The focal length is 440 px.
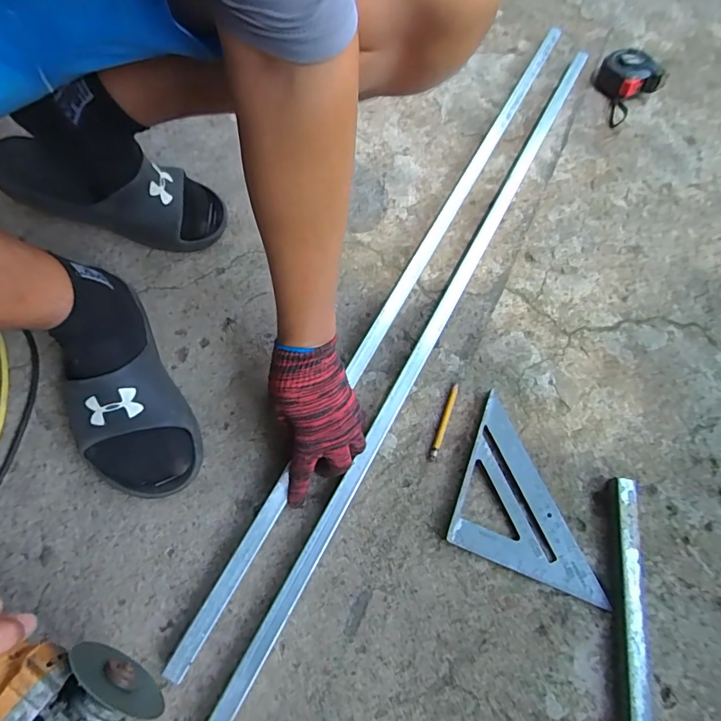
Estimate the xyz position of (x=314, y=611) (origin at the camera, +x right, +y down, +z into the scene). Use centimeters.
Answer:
(-4.6, 25.2, 44.3)

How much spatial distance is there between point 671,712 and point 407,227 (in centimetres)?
60.7

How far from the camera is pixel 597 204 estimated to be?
2.117 feet

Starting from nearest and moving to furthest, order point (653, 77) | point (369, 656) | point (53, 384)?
point (369, 656), point (53, 384), point (653, 77)

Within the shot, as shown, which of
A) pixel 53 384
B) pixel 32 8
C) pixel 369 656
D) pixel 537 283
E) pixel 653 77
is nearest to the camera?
pixel 32 8

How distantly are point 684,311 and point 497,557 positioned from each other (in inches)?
16.56

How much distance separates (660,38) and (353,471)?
0.91 meters

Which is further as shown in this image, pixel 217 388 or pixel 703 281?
pixel 703 281

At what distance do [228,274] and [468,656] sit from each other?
517 mm

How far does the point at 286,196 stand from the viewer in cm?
32.5

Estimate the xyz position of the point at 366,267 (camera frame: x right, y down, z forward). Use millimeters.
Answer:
(8, -127, 600)

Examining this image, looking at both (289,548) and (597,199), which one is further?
(597,199)

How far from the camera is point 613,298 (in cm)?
59.0

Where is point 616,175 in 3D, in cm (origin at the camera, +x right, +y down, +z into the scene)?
(38.7, -28.0, 66.8)

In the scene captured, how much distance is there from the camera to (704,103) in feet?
2.29

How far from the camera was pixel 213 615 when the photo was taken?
0.42 meters

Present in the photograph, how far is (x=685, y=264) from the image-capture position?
62.0 cm

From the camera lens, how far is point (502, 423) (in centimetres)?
51.2

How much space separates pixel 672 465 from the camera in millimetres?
511

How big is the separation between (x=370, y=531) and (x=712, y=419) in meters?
0.43

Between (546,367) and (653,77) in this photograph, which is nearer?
(546,367)

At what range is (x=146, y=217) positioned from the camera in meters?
0.55

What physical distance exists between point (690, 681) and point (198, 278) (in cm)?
69.4
